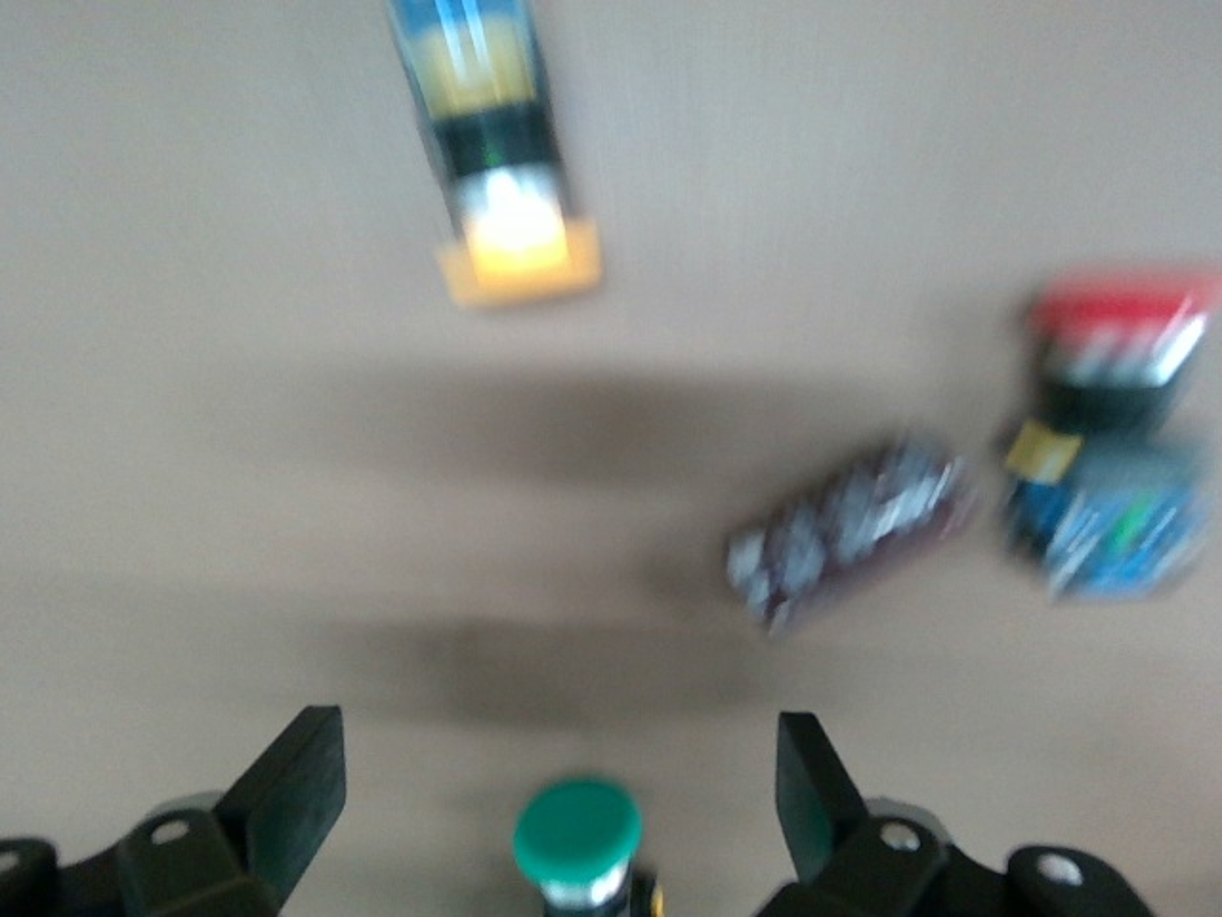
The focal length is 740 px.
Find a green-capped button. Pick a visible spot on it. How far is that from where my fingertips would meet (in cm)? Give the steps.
Where the fingertips would meet: pixel (567, 730), depth ≈ 16.4 cm
Green-capped button: pixel (579, 830), depth ≈ 22.9 cm
Forward = object depth - fingertip depth = 22.9 - 16.4 = 6.5 cm
Right of the fingertips ≈ -0.1 cm
Down from the fingertips ≈ 5.5 cm
Straight-line distance = sqrt(forward^2 + right^2 + down^2) = sqrt(6.5^2 + (-0.1)^2 + 5.5^2) = 8.5 cm
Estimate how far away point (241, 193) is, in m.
0.196
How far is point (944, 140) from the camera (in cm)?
19.2
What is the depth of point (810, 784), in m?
0.120
